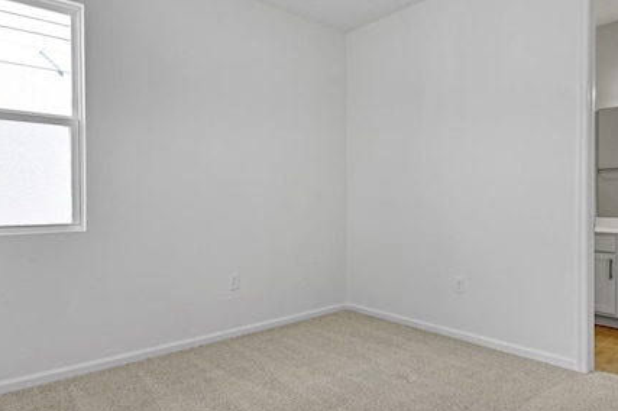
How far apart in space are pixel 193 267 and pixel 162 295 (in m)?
0.29

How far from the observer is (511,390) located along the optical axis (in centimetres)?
259

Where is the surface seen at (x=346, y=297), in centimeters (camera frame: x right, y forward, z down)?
(37, 453, 88)

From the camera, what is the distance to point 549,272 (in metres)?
3.00

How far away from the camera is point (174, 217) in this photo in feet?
11.1

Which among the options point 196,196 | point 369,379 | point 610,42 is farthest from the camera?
point 610,42

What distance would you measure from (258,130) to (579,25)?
92.7 inches

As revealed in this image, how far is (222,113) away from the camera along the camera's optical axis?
3626mm

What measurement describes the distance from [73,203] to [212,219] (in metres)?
0.94

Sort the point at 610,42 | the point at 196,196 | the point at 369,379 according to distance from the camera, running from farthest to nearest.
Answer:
1. the point at 610,42
2. the point at 196,196
3. the point at 369,379

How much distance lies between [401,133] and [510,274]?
145 centimetres

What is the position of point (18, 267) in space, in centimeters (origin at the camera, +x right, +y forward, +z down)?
(-162, 273, 34)

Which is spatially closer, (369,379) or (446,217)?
(369,379)

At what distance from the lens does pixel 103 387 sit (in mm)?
2762

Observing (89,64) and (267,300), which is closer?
(89,64)

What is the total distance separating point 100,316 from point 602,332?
3.87 metres

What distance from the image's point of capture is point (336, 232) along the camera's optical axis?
4.44 m

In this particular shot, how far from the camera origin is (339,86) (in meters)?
4.45

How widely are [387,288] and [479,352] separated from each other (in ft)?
3.52

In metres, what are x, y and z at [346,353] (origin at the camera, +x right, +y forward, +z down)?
(0.26, 3.26, 1.02)

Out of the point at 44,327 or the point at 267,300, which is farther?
the point at 267,300

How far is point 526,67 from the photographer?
3094 mm

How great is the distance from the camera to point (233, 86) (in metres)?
3.69
